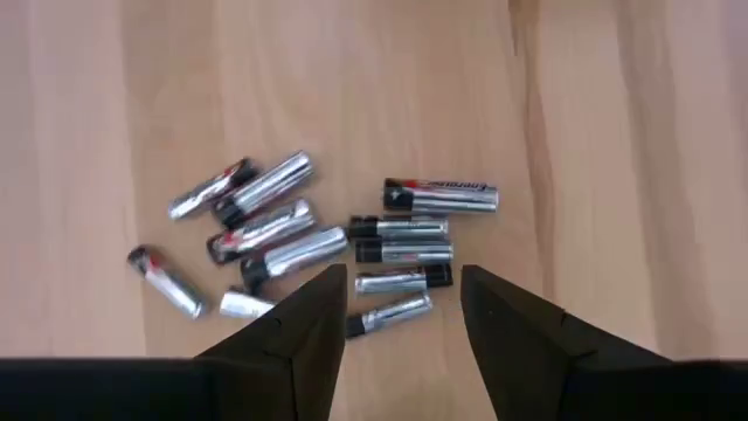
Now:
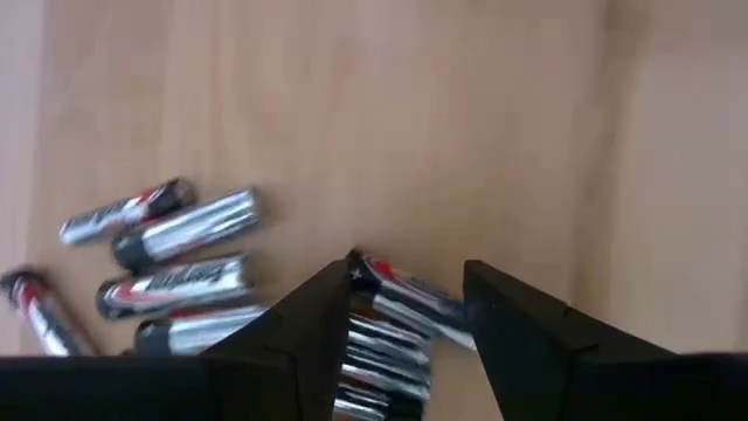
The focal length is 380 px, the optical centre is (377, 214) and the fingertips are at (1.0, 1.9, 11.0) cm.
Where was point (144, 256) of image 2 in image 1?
[238, 211]
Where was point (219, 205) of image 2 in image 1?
[283, 166]
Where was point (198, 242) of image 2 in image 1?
[274, 194]
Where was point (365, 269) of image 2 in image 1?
[400, 188]
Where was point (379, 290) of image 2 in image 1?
[412, 198]
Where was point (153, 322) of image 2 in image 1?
[250, 258]
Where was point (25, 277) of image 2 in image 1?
[146, 251]
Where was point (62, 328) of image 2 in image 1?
[181, 280]
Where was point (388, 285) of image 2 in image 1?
[418, 194]
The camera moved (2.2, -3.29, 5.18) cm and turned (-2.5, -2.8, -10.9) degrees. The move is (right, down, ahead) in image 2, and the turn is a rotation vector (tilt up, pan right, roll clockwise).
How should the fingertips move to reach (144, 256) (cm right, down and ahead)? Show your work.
In image 1: (238, 211)
Lens distortion: small
Corrected for the turn = (238, 211) rotated by (2.5, 2.8, 10.9) degrees = (263, 171)
Disparity in x = 263 - 144 = 119 px
Pixels from centre = 263 - 377 = -114 px
Depth = (focal length · move right - pixels from centre · move ahead) / disparity = (380 · 2.2 - (-114) · 5.18) / 119 = (836 - (-590.52)) / 119 = 1426.52 / 119 = 12.0 cm
Right of the camera = (x - centre x) · depth / focal length = (144 - 377) · 12.0 / 380 = -7.4 cm
Down from the camera = (y - centre y) · depth / focal length = (256 - 214) · 12.0 / 380 = 1.3 cm
From the fingertips = (right, down, depth) - fingertips = (-7.4, 1.3, 12.0) - (1.0, 1.9, 11.0) = (-8.4, -0.6, 1.0) cm
Between the fingers? no
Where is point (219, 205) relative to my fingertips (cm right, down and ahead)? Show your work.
In image 1: (283, 166)
Lens distortion: small
Corrected for the turn = (283, 166) rotated by (2.5, 2.8, 10.9) degrees = (314, 135)
Disparity in x = 314 - 219 = 95 px
Pixels from centre = 314 - 377 = -63 px
Depth = (focal length · move right - pixels from centre · move ahead) / disparity = (380 · 2.2 - (-63) · 5.18) / 95 = (836 - (-326.34)) / 95 = 1162.34 / 95 = 12.2 cm
Right of the camera = (x - centre x) · depth / focal length = (219 - 377) · 12.2 / 380 = -5.1 cm
Down from the camera = (y - centre y) · depth / focal length = (205 - 214) · 12.2 / 380 = -0.3 cm
From the fingertips = (right, down, depth) - fingertips = (-5.1, -0.3, 12.2) - (1.0, 1.9, 11.0) = (-6.1, -2.2, 1.2) cm
Between the fingers? no
